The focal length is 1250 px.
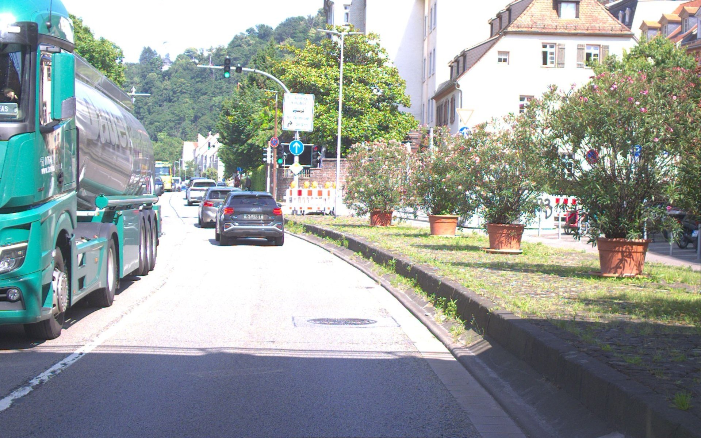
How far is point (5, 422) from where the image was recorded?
8.61 m

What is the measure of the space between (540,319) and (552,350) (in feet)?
6.29

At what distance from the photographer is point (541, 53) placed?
7034 cm

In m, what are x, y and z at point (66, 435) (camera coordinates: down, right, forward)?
(1.42, -1.82, 8.08)

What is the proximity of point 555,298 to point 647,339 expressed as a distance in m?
4.08

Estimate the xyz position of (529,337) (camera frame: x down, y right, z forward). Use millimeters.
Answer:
(1041, 1547, 10704)

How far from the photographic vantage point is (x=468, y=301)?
14.8 m

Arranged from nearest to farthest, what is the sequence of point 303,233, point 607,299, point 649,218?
point 607,299 → point 649,218 → point 303,233

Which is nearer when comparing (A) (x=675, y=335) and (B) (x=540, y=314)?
(A) (x=675, y=335)

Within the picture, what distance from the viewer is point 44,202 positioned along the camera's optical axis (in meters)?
12.2

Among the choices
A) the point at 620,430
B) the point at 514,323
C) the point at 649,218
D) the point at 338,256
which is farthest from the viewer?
the point at 338,256

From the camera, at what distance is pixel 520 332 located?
1108cm

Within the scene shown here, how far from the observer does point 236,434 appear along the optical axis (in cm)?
817

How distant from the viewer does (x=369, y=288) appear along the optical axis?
67.5 feet

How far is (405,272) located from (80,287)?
30.7 feet

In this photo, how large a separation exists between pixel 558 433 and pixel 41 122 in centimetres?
653

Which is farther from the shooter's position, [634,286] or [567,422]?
[634,286]

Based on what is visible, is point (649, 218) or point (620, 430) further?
point (649, 218)

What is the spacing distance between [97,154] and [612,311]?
7403 millimetres

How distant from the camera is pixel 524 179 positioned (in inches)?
987

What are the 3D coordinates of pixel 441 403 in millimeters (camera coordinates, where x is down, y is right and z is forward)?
(1410, 700, 9400)

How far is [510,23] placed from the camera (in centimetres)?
7706

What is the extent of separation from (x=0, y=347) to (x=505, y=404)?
19.0 ft
